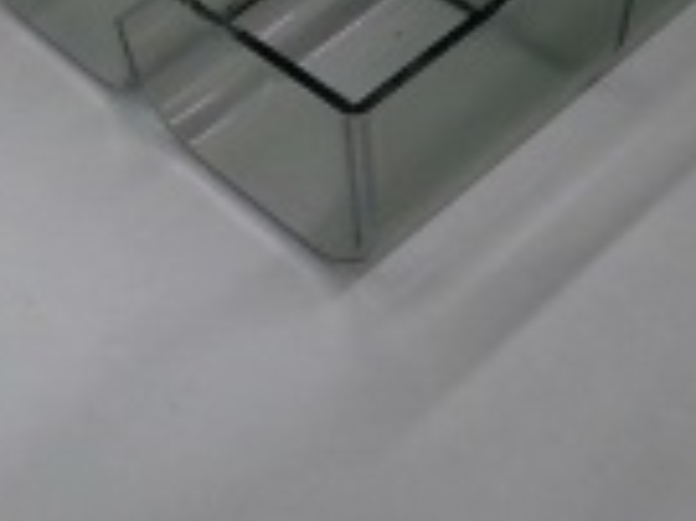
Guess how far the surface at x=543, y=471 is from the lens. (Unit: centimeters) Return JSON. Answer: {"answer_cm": 16.8}
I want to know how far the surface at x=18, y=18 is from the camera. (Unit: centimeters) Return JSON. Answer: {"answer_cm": 23.7}
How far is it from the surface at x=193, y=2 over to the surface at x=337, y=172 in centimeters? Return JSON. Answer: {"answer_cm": 3.4}
